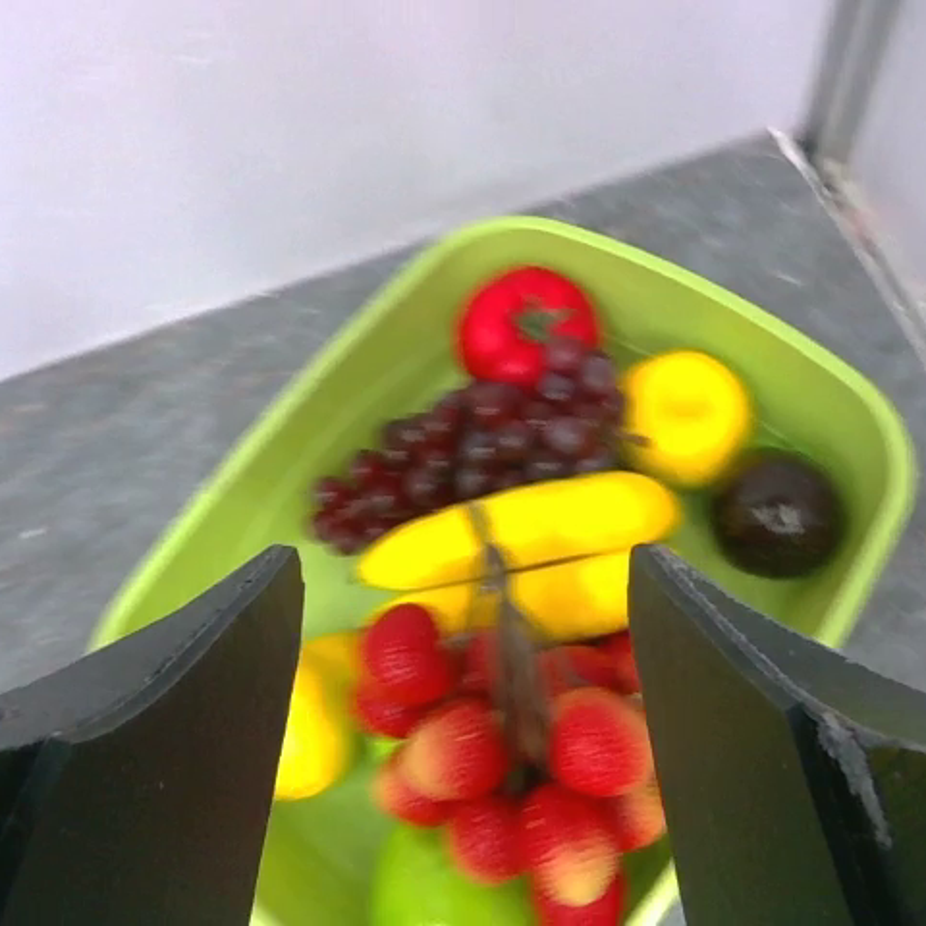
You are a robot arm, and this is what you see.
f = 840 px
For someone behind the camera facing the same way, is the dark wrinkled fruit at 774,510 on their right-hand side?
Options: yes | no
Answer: yes
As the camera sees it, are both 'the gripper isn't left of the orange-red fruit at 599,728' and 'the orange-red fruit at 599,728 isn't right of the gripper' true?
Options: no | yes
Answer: no
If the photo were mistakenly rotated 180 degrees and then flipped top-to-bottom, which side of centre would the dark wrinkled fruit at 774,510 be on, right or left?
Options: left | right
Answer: left
